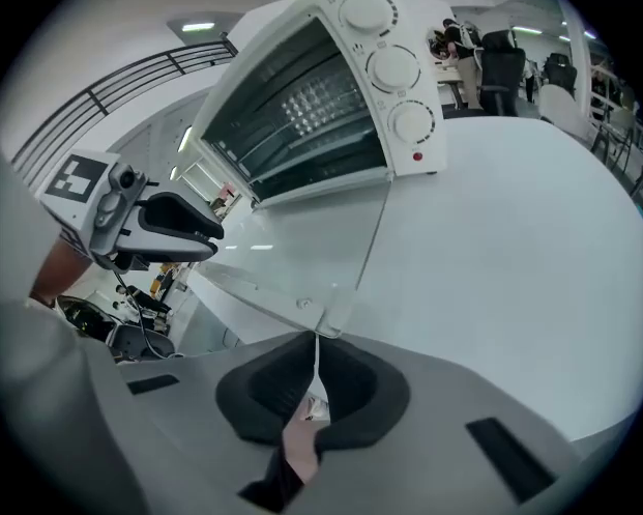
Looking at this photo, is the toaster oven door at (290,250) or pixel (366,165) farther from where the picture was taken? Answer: the toaster oven door at (290,250)
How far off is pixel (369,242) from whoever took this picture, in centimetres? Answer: 19.6 cm
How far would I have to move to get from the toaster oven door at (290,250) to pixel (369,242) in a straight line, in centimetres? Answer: 13.6 cm
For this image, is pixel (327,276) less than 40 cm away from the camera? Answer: yes
